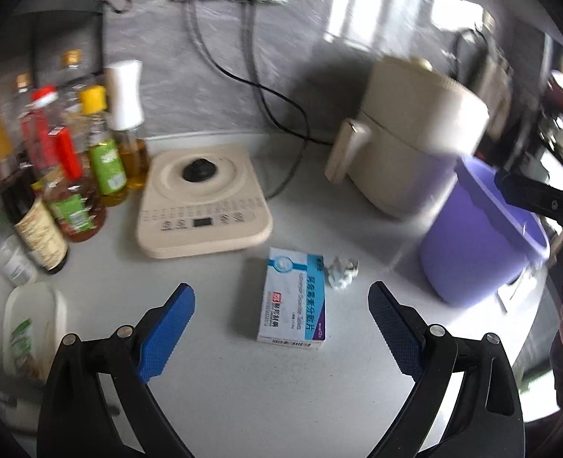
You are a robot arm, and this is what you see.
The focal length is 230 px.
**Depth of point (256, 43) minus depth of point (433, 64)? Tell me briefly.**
Depth difference is -3.0 inches.

